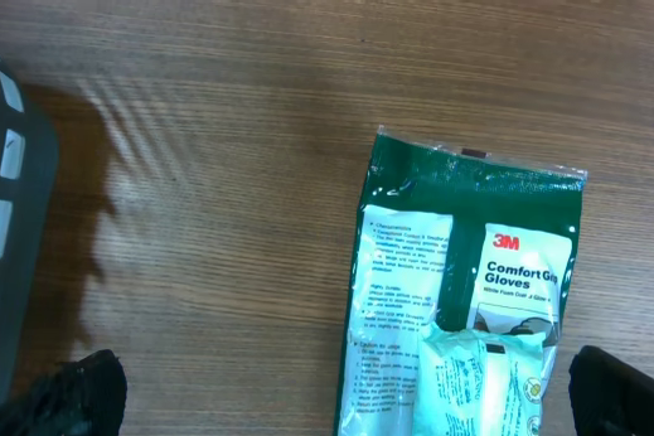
tcp to the green plastic glove package at (470,214) along the approach axis, how far
Measure in centimeters. Round it.
Answer:
14 cm
Is the green plastic glove package at (470,214) sitting left or right of the fingertips?
Answer:
right
